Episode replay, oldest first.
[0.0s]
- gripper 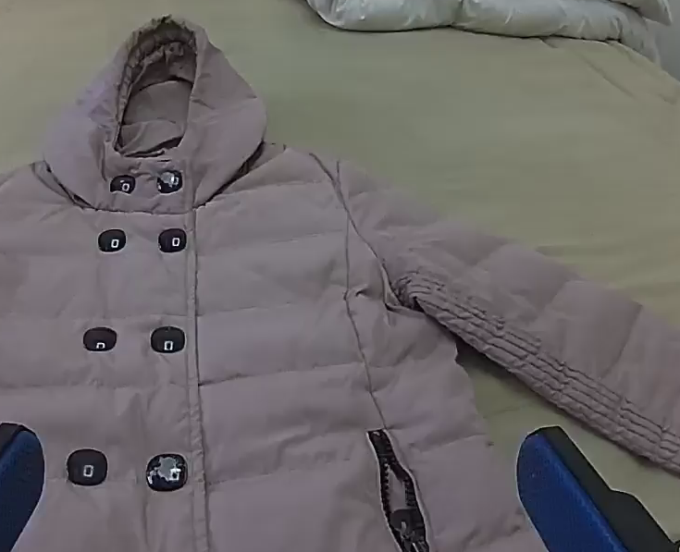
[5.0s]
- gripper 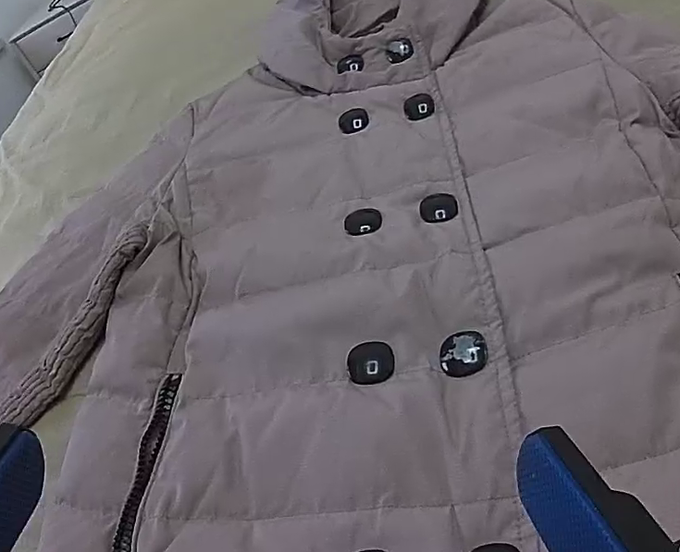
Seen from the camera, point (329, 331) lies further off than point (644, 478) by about 86 millimeters.
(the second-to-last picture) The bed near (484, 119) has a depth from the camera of 587 millimeters.
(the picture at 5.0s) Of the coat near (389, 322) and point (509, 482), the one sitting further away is the coat near (389, 322).
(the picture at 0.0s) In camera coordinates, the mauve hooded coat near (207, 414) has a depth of 279 millimeters.
